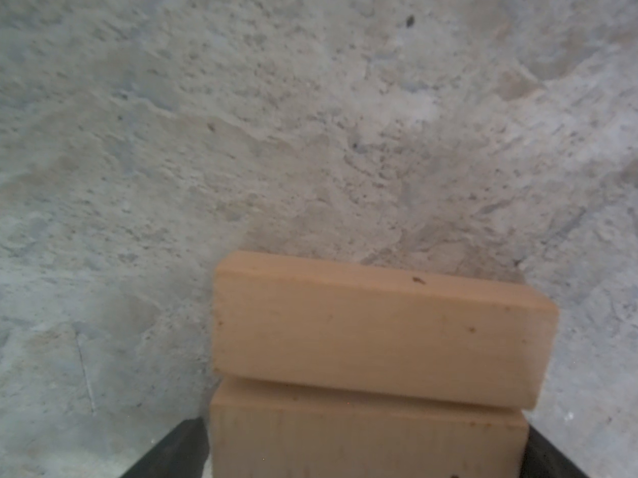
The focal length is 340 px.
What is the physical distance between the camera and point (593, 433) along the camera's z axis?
8.8 cm

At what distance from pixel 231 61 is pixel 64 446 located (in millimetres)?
111

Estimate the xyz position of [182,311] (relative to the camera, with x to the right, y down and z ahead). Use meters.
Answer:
(-0.035, 0.018, 0.093)

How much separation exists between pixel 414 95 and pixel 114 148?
70 mm

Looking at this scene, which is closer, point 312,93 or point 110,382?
point 312,93

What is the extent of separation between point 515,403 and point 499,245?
1.30 inches

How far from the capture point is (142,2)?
0.08 metres

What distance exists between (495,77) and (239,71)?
0.06 meters

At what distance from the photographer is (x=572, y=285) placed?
0.261 ft

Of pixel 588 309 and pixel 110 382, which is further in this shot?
pixel 110 382

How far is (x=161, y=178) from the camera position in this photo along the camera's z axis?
8.6 centimetres

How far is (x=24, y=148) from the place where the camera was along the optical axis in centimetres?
8.8

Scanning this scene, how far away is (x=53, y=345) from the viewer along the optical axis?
0.328 feet

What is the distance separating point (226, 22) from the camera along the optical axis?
7.6 cm

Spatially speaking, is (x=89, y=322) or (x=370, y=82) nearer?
(x=370, y=82)

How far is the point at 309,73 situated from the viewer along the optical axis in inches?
3.01

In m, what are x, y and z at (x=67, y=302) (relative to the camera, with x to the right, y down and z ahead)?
(-0.064, 0.015, 0.096)

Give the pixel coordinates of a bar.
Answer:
(365, 448)
